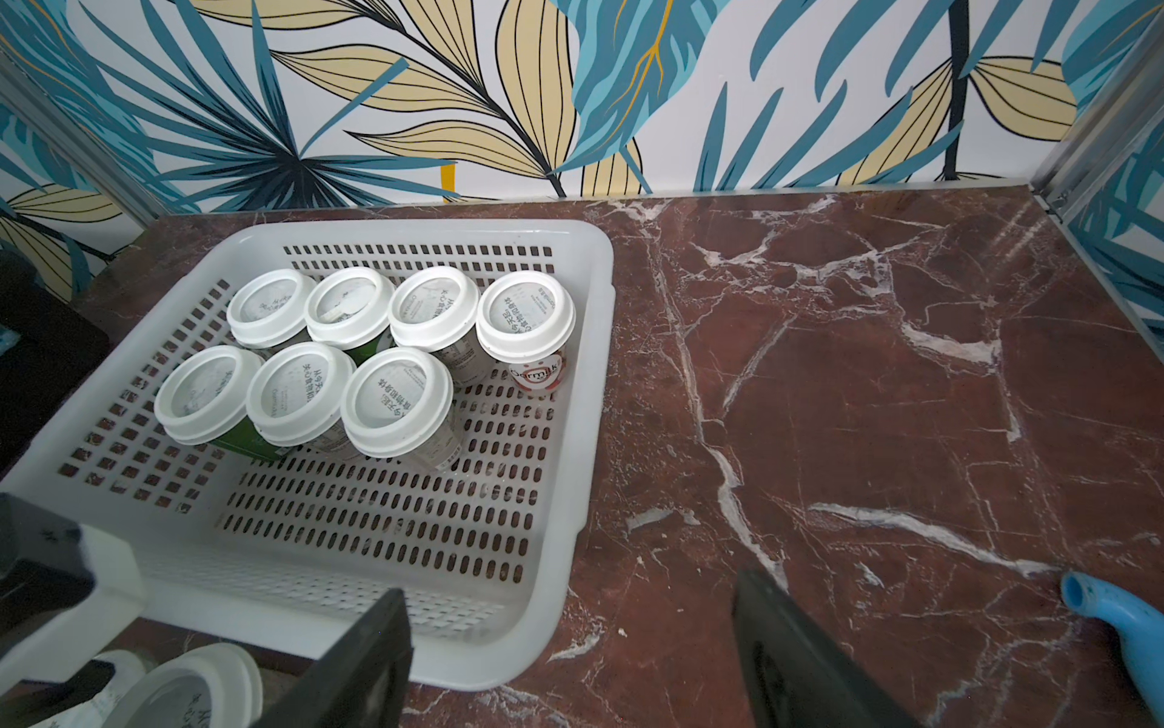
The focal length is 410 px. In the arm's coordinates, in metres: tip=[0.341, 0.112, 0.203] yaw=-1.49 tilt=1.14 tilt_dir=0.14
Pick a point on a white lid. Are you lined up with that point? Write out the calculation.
White lid: at (296, 385)
Spot straight below the gripper: (617, 663)
Offset right in the picture ≈ -0.215 m
Offset up in the picture ≈ 0.147 m
Picture right, in the arm's axes = (cos(yaw), sin(yaw)) = (cos(-1.49), sin(-1.49)) = (0.081, -0.997)
Picture up, in the arm's axes = (-sin(yaw), cos(yaw)) = (0.997, 0.081)
Move = offset right × picture right + offset up × picture up = -0.215 × (0.081, -0.997) + 0.147 × (0.997, 0.081) = (0.129, 0.226) m
New position = tip + move = (0.341, 0.112) + (0.129, 0.226) = (0.470, 0.338) m
Length of the move = √(0.129² + 0.226²) = 0.260 m
Lined up (within 0.02 m)? 0.260 ≥ 0.02, so no
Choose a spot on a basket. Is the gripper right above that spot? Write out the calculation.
Basket: at (268, 549)
Spot straight below the gripper: (617, 663)
Offset right in the picture ≈ -0.252 m
Offset up in the picture ≈ 0.064 m
Picture right, in the arm's axes = (cos(yaw), sin(yaw)) = (cos(-1.49), sin(-1.49)) = (0.081, -0.997)
Picture up, in the arm's axes = (-sin(yaw), cos(yaw)) = (0.997, 0.081)
Move = offset right × picture right + offset up × picture up = -0.252 × (0.081, -0.997) + 0.064 × (0.997, 0.081) = (0.043, 0.256) m
New position = tip + move = (0.341, 0.112) + (0.043, 0.256) = (0.384, 0.368) m
Length of the move = √(0.043² + 0.256²) = 0.260 m
Lined up (within 0.02 m)? 0.260 ≥ 0.02, so no
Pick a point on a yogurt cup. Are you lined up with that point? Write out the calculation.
Yogurt cup: at (434, 299)
Spot straight below the gripper: (617, 663)
Offset right in the picture ≈ -0.123 m
Offset up in the picture ≈ 0.210 m
Picture right, in the arm's axes = (cos(yaw), sin(yaw)) = (cos(-1.49), sin(-1.49)) = (0.081, -0.997)
Picture up, in the arm's axes = (-sin(yaw), cos(yaw)) = (0.997, 0.081)
Move = offset right × picture right + offset up × picture up = -0.123 × (0.081, -0.997) + 0.210 × (0.997, 0.081) = (0.199, 0.140) m
New position = tip + move = (0.341, 0.112) + (0.199, 0.140) = (0.540, 0.252) m
Length of the move = √(0.199² + 0.140²) = 0.243 m
Lined up (within 0.02 m)? 0.243 ≥ 0.02, so no
